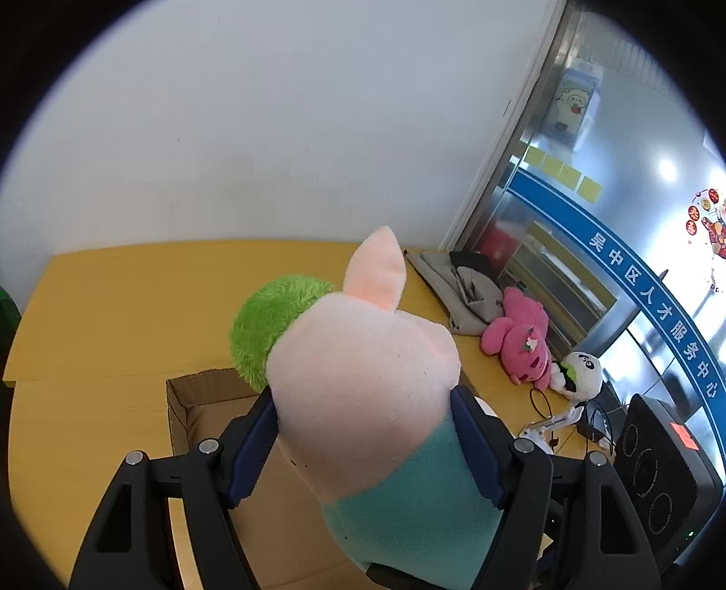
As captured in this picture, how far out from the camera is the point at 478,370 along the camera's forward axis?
0.577 meters

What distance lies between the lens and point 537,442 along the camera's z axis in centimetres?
45.5

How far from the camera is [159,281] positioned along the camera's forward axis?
1.454ft

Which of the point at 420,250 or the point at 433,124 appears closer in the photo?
the point at 433,124

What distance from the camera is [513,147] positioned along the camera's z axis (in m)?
0.726

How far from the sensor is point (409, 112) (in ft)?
1.839

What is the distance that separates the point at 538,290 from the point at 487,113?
0.602 m

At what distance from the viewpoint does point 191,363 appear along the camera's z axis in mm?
360

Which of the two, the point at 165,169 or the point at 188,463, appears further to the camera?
the point at 165,169

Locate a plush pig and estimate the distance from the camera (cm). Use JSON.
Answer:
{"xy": [363, 377], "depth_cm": 9.5}

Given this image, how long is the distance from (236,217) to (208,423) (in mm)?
479

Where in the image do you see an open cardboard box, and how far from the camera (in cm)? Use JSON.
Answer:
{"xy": [182, 409], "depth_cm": 27.7}

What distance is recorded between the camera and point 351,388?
0.306ft

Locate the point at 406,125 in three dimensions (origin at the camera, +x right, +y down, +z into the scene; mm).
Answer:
(106, -481, 587)

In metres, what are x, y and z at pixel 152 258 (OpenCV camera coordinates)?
(-0.466, -0.123, 0.475)

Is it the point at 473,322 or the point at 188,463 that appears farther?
the point at 473,322

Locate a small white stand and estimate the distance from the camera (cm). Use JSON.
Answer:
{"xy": [549, 422], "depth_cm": 42.6}

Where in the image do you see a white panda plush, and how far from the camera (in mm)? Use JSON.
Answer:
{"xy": [581, 372], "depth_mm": 567}

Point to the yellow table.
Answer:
[114,309]

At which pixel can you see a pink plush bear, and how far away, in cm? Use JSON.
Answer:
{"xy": [522, 345], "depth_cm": 54.9}

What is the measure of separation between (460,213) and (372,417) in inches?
38.39

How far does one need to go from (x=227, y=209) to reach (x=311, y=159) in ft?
0.737

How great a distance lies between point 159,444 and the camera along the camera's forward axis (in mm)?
255
